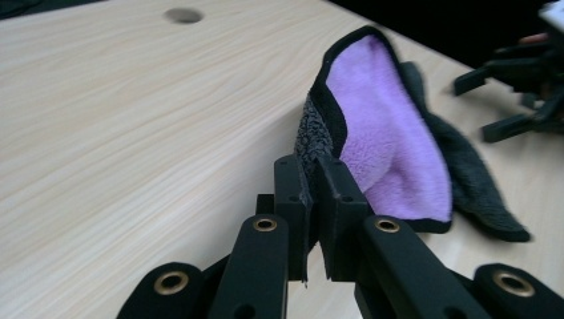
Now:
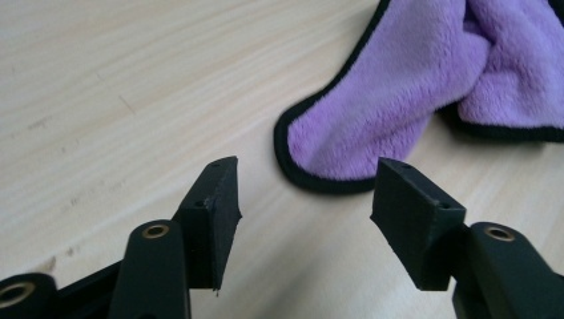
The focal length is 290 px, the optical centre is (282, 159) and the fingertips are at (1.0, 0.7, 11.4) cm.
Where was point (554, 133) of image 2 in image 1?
[431, 224]
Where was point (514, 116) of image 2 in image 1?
[401, 209]
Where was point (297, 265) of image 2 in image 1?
out of view
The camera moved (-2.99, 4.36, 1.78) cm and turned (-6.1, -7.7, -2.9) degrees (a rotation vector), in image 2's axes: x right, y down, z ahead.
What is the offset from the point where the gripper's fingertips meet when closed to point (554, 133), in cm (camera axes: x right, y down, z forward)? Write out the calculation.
Same point in image 1: (431, 224)
Lens distortion: small
Corrected for the turn = (431, 224) rotated by (6.1, 7.7, 2.9) degrees = (477, 205)
Shift in x = 477 - 554 = -77 px
Pixels from centre = 477 - 282 = 195 px
Depth = (focal length * move right - pixels from centre * move ahead) / shift = (290 * (-2.99) - 195 * 1.78) / (-77) = (-867.1 - 347.1) / (-77) = -1214.2 / (-77) = 15.8 cm
Right of the camera ~ 15.0 cm
Down from the camera ~ -1.4 cm
Offset = (right, down, depth) - fingertips = (15.0, -1.4, 15.8) - (1.0, 0.7, 11.4) = (14.0, -2.1, 4.4) cm
If I closed now, would that point be between the fingertips? no
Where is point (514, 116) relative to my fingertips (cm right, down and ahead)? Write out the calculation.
Same point in image 1: (401, 209)
Lens distortion: small
Corrected for the turn = (401, 209) rotated by (6.1, 7.7, 2.9) degrees = (445, 187)
Shift in y = 187 - 116 = 71 px
Pixels from centre = 187 - 159 = 28 px
Depth = (focal length * move down - pixels from centre * move ahead) / shift = (290 * 4.36 - 28 * 1.78) / 71 = (1264.4 - 49.84) / 71 = 1214.56 / 71 = 17.1 cm
Right of the camera ~ 13.9 cm
Down from the camera ~ -2.6 cm
Offset = (right, down, depth) - fingertips = (13.9, -2.6, 17.1) - (1.0, 0.7, 11.4) = (12.9, -3.3, 5.7) cm
If I closed now, would that point be between the fingertips? no
